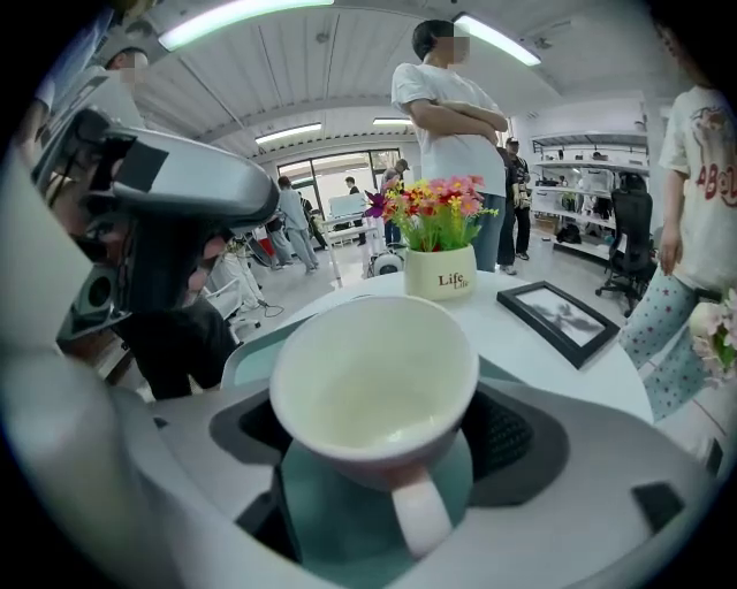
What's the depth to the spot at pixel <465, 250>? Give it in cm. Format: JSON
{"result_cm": 23.6}
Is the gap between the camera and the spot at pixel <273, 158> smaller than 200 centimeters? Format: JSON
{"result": false}
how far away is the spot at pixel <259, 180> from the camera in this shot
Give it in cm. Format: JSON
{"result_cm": 6.7}
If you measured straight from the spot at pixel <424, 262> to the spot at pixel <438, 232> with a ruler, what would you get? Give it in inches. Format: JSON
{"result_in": 1.9}
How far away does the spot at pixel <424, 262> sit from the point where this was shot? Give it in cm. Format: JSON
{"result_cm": 24.8}
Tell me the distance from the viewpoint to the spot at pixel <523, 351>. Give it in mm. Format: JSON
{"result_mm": 147}
